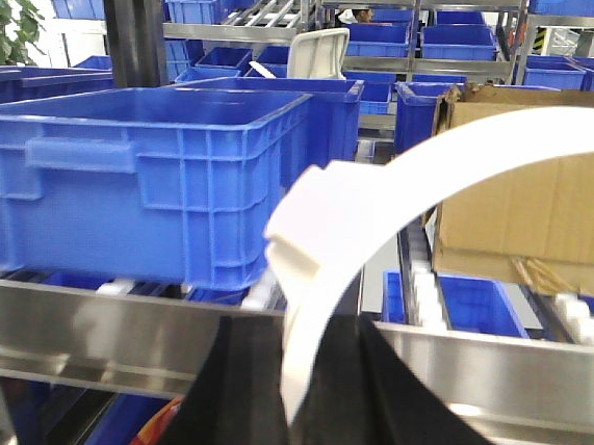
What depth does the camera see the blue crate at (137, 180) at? 47.2 cm
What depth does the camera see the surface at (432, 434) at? 7.3 cm
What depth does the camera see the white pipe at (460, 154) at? 9.8 cm
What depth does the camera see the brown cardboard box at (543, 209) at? 52.1 cm
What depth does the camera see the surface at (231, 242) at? 49.0 cm
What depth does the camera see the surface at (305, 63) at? 251.4 cm
